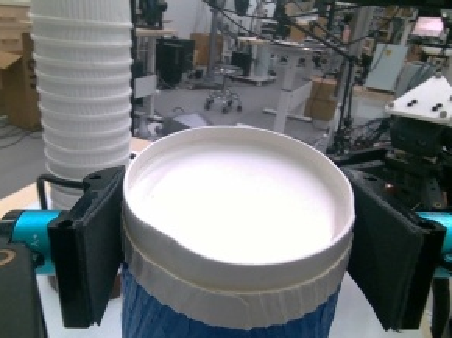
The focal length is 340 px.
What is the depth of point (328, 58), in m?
1.455
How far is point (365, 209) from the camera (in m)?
0.089
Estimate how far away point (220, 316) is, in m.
0.072
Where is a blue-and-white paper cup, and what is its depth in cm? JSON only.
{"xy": [237, 215], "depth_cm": 8.8}
